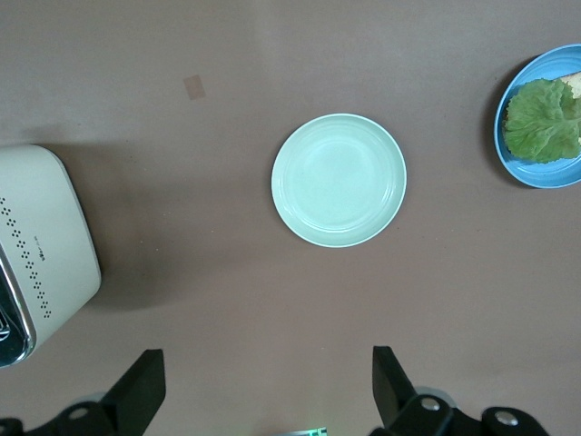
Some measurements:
**Question:** Taking x as the pixel column, increasing rightward, which object would argmin over x return: the lettuce or the toaster?
**Answer:** the toaster

**Question:** Would pulling the lettuce toward the toaster mean dragging it to the left in the image?
**Answer:** yes

